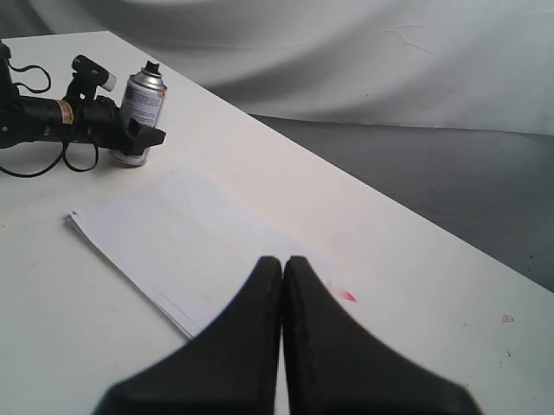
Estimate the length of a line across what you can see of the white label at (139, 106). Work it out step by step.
True size ≈ 5.3 cm
Opposite edges: (123, 102), (159, 112)
Size in pixels = √((159 - 123)² + (112 - 102)²) = 37 px
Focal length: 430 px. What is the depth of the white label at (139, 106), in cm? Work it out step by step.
Depth = focal length × true size / size in pixels = 430 × 5.3 / 37 = 61.6 cm
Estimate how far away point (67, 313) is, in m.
0.467
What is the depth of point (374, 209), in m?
0.782
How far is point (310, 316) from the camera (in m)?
0.083
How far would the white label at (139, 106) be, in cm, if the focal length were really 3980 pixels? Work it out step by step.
Depth = focal length × true size / size in pixels = 3980 × 5.3 / 37 = 570.1 cm
